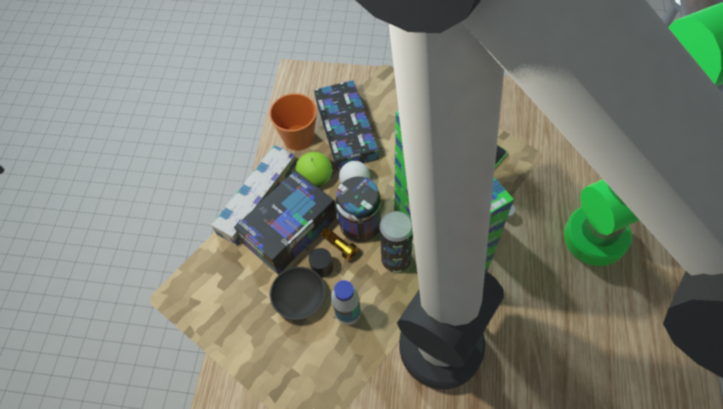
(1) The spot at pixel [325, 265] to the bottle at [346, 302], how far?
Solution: 107 mm
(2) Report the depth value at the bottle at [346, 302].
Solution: 935 mm
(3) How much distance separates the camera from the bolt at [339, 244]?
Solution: 1058 mm
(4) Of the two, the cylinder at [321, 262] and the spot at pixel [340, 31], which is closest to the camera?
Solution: the cylinder at [321, 262]
